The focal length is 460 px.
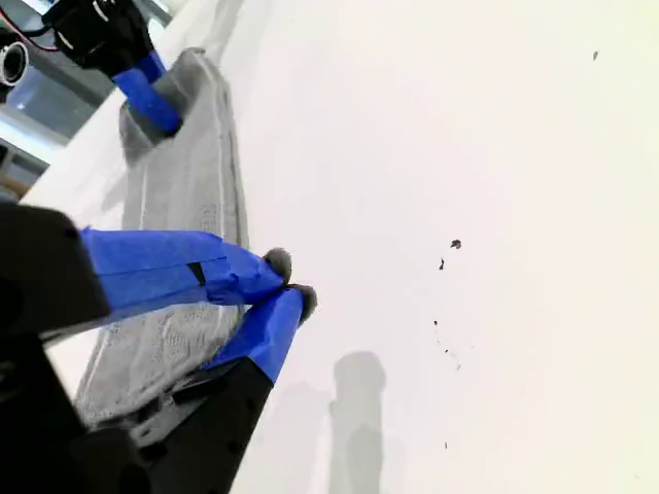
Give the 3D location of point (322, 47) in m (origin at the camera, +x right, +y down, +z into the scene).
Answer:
(-0.007, -0.128, 0.302)

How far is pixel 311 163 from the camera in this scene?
9.78 inches

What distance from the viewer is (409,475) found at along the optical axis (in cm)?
13.6

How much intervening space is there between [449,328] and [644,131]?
3.14 inches

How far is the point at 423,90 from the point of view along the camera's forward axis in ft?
0.690

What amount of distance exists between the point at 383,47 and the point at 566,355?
0.624 ft

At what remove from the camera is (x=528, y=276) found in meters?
0.138

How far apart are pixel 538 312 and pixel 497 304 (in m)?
0.012

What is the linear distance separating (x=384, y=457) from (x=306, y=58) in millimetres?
257

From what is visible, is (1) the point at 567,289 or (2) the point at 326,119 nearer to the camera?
(1) the point at 567,289

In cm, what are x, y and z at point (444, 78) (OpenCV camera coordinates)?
(4.9, -7.3, 20.4)

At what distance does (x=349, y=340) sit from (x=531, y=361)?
6.8 cm

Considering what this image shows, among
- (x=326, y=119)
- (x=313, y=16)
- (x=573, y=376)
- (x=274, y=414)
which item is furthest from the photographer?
(x=313, y=16)

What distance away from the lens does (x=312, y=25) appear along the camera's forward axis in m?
0.329

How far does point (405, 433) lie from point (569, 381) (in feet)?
0.167

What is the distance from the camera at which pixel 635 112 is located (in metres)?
0.137

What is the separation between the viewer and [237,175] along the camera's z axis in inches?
11.87

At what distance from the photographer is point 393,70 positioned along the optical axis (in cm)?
23.5

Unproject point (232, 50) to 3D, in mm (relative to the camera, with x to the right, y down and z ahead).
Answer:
(-91, -176, 421)

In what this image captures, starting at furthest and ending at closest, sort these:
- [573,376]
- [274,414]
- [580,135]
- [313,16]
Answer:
[313,16] > [274,414] > [580,135] > [573,376]

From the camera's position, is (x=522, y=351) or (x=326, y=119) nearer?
(x=522, y=351)

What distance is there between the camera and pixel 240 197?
286 mm

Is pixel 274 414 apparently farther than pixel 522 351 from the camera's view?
Yes
